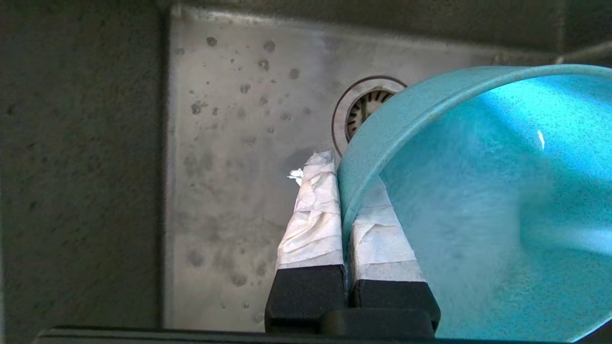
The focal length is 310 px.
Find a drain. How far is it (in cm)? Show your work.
Pixel: (370, 92)
Opposite edges: (332, 135), (386, 77)
Span in pixels = sqrt((386 - 332)^2 + (135 - 77)^2) = 79 px
Physical span: about 9.6 cm
Distance from the camera = focal length * physical span / span in pixels = 310 * 9.6 / 79 = 37.7 cm
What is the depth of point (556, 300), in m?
0.157
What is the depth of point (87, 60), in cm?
18.4
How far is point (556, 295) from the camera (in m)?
0.158
